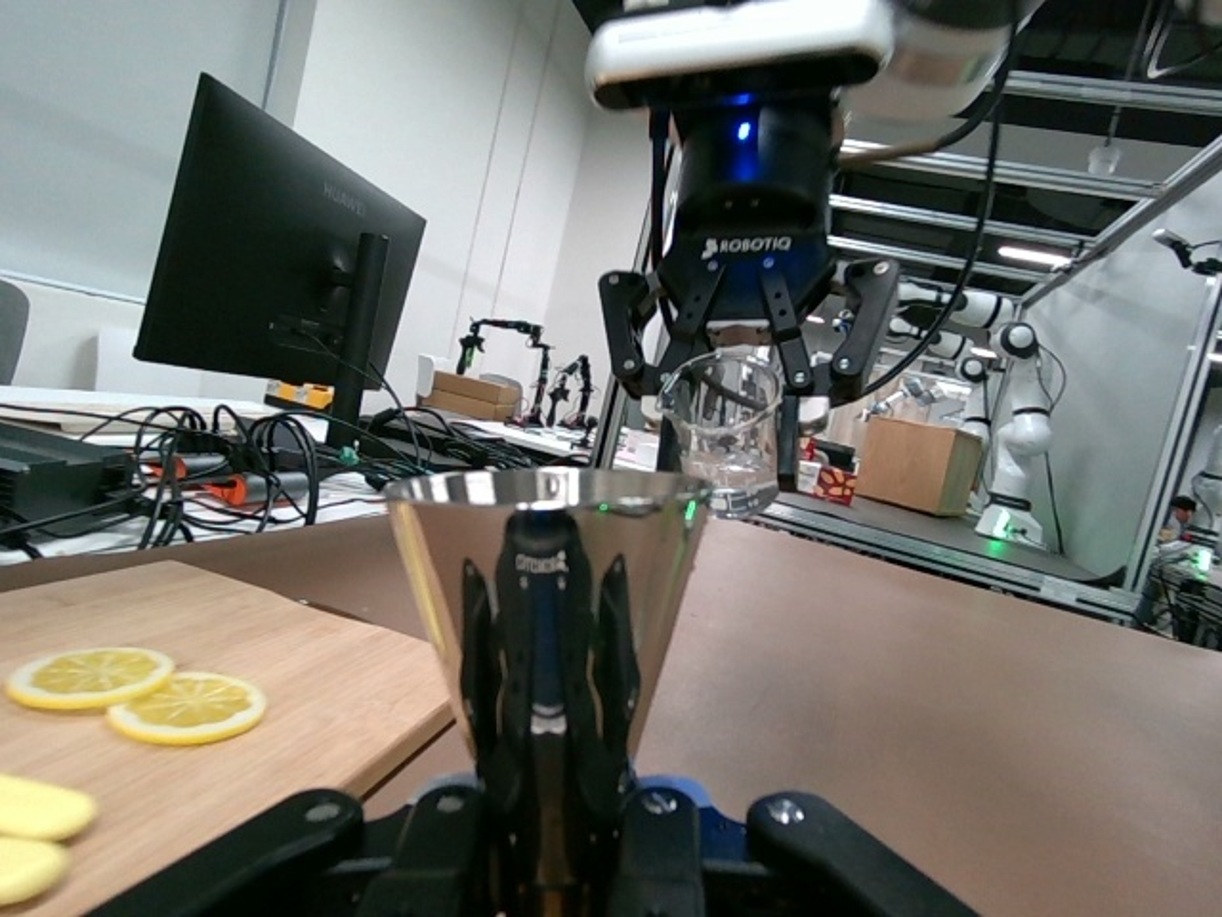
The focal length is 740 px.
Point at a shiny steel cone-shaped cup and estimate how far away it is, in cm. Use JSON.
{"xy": [548, 572], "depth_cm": 8.5}
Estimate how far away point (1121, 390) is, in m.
2.199
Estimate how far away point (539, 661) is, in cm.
8.9
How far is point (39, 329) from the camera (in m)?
2.103
